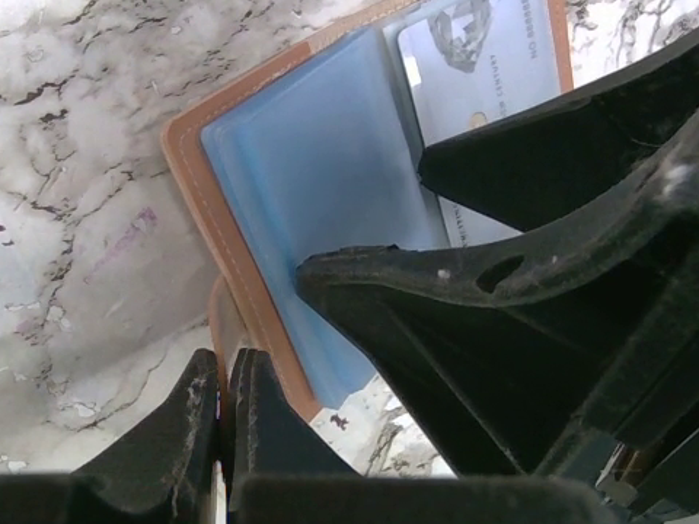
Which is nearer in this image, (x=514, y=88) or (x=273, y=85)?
(x=273, y=85)

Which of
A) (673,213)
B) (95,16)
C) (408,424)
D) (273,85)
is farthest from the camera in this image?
(408,424)

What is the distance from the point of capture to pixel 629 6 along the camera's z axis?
0.280m

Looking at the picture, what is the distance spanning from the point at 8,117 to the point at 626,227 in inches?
5.24

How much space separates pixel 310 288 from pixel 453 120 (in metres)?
0.084

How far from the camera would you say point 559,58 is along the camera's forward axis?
239mm

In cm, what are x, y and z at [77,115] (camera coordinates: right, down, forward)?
(-6.8, -3.7, 15.2)

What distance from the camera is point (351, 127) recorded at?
0.621ft

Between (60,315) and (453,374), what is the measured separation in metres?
0.101

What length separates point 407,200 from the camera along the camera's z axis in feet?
0.688

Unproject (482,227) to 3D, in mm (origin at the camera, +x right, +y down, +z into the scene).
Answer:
(46, -12, 230)

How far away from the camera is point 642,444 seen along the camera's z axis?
0.104 m

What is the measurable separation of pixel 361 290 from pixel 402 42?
3.45 inches

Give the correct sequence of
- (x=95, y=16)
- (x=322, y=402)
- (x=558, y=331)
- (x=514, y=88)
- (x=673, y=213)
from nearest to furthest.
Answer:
1. (x=673, y=213)
2. (x=558, y=331)
3. (x=95, y=16)
4. (x=322, y=402)
5. (x=514, y=88)

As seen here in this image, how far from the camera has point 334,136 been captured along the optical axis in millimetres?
185

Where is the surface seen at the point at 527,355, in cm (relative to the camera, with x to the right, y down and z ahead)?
(3.4, 1.9, 12.8)

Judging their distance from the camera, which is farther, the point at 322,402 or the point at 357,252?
the point at 322,402

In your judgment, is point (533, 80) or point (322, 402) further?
point (533, 80)

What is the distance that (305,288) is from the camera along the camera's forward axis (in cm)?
17.2

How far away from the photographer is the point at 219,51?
0.172 m

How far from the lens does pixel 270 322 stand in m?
0.184

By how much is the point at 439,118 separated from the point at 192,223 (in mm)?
89

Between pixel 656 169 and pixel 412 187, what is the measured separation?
0.423 ft
